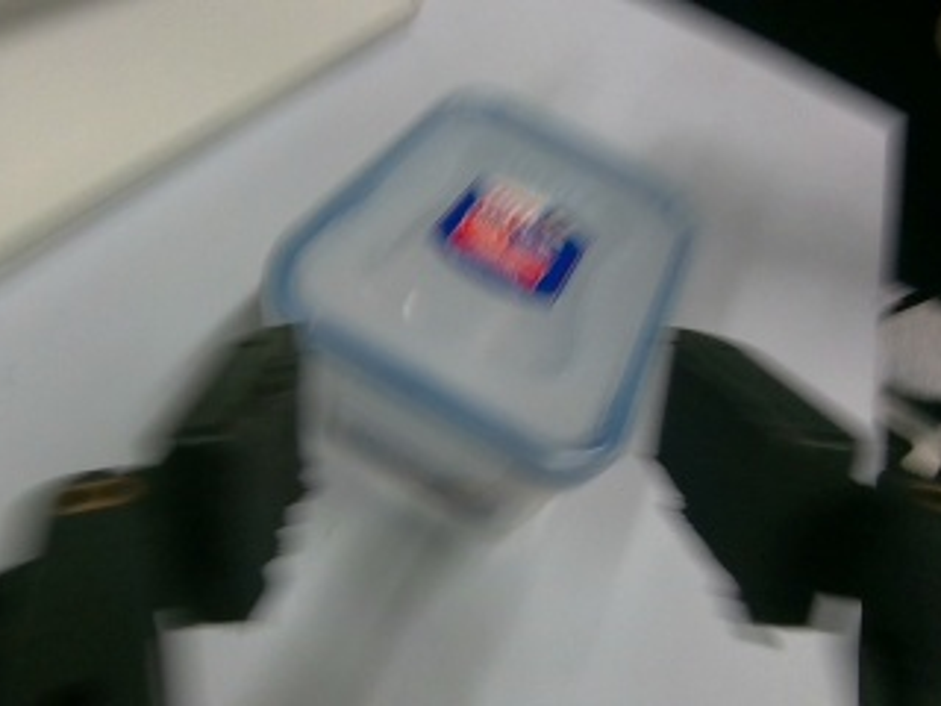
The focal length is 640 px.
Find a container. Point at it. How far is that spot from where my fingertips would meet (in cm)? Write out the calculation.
Where the fingertips would meet: pixel (477, 395), depth ≈ 11.4 cm
Container: pixel (471, 283), depth ≈ 15.7 cm
Forward = object depth − fingertip depth = 15.7 − 11.4 = 4.3 cm
Right of the fingertips ≈ 0.2 cm
Down from the fingertips ≈ -2.5 cm
Straight-line distance = √(forward² + right² + down²) = √(4.3² + 0.2² + (-2.5)²) = 5.0 cm
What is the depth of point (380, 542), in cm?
16.5
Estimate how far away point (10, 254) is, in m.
0.18
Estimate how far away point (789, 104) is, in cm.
39.7
